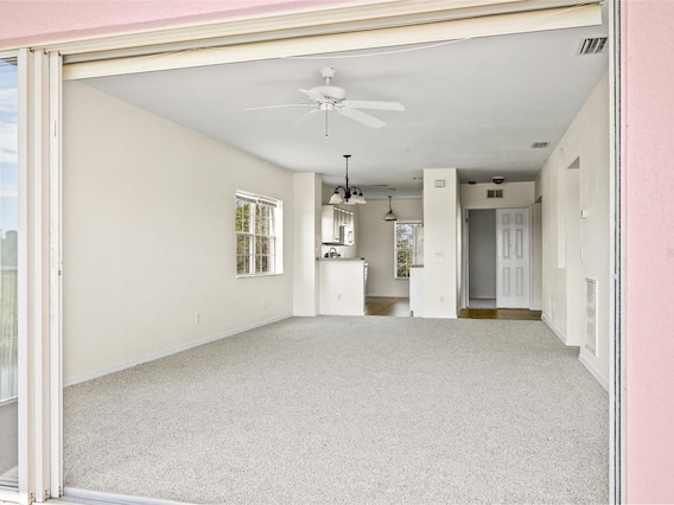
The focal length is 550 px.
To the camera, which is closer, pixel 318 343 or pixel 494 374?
pixel 494 374

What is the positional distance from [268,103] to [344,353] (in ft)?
8.82

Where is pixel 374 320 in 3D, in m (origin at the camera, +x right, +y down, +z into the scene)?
(0.59, 1.09, 8.73)

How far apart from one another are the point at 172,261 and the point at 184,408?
95.5 inches

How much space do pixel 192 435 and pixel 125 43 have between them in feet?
7.02

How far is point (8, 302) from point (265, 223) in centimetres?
617

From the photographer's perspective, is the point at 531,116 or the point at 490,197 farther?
the point at 490,197

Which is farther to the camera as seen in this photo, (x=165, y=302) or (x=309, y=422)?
(x=165, y=302)

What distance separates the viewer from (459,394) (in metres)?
4.12

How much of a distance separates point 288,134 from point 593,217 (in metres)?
3.37

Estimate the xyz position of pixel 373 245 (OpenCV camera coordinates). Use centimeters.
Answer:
(91, -16, 1379)

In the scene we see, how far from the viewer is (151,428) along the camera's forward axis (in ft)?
10.8

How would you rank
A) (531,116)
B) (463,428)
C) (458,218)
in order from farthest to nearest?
(458,218), (531,116), (463,428)

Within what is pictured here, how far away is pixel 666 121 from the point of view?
1676 millimetres

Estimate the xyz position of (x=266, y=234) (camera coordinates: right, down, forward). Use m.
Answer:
(-1.10, -0.29, 8.46)

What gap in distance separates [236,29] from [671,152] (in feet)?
5.10

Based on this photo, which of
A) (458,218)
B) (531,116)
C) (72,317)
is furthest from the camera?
(458,218)

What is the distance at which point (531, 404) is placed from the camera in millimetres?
3809

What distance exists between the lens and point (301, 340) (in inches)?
265

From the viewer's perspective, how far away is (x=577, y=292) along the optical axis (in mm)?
6369

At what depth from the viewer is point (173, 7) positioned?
2078mm

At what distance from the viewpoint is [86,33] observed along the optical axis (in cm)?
219

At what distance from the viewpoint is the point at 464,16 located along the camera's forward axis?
2.01 meters
